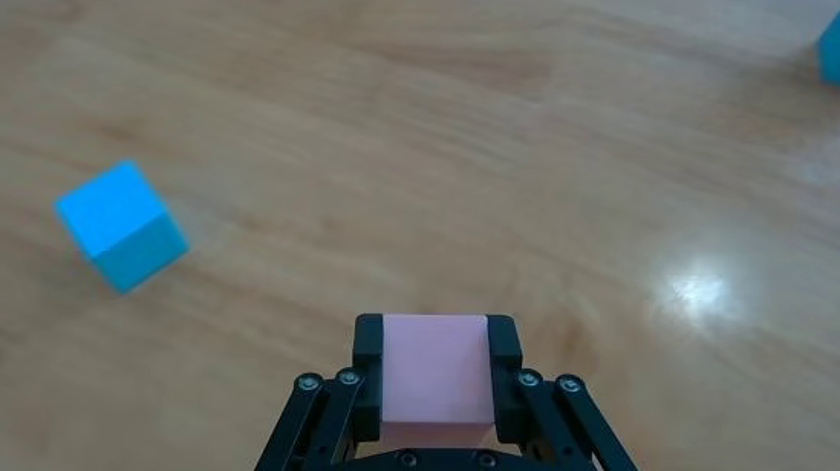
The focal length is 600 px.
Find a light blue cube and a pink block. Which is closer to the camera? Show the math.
Light blue cube: pixel (123, 227), depth ≈ 21.0 cm
Pink block: pixel (436, 354), depth ≈ 16.2 cm
Compare the depths: 16.2 < 21.0
Closer to the camera: pink block
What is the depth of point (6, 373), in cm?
21.1
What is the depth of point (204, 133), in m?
0.27
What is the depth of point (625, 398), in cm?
20.6
